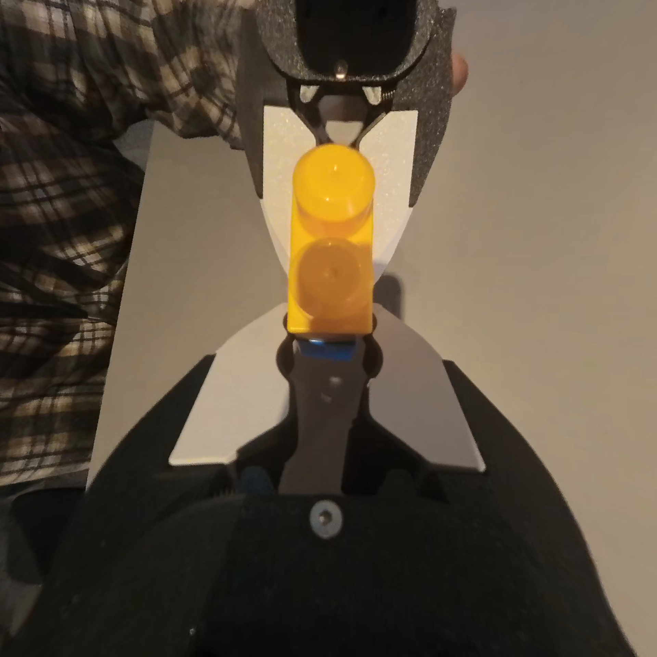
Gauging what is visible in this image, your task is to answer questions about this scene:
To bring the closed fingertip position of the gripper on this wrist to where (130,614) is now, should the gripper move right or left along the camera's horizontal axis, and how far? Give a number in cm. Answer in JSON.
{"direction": "left", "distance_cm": 2.8}

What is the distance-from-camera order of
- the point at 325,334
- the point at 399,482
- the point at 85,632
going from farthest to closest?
the point at 325,334 > the point at 399,482 > the point at 85,632

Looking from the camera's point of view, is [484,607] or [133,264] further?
[133,264]

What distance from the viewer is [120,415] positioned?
26.3 cm

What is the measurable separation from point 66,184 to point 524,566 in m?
0.412

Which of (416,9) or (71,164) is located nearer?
(416,9)

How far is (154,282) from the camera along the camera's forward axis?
0.912 ft

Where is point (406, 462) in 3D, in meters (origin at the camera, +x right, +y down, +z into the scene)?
(0.018, 0.031, 0.064)

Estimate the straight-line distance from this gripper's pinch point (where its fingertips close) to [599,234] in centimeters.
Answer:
22.4

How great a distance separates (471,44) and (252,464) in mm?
375

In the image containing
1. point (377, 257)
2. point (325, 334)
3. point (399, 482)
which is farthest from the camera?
point (377, 257)

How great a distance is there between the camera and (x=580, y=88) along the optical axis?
22.7cm

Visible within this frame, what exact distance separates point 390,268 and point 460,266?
5.6 centimetres

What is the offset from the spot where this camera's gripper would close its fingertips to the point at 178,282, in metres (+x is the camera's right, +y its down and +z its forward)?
(-0.148, -0.037, 0.129)

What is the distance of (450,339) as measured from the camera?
0.715 ft

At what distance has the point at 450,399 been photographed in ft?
0.257

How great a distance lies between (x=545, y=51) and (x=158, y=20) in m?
0.320

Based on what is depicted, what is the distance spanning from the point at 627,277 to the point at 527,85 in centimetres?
18.1

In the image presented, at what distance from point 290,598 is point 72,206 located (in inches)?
15.04

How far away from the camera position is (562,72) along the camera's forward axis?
232 mm

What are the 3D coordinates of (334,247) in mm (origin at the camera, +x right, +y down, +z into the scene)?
(2, -25, 84)

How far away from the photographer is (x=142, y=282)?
0.920 ft

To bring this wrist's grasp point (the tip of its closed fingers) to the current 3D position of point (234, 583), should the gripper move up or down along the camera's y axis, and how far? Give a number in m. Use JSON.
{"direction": "down", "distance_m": 0.048}

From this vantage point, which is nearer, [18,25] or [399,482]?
[399,482]

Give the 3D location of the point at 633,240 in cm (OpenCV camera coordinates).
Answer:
(22.6, -6.5, 20.4)

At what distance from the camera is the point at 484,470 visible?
6.1 centimetres

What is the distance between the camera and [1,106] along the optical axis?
23.5cm
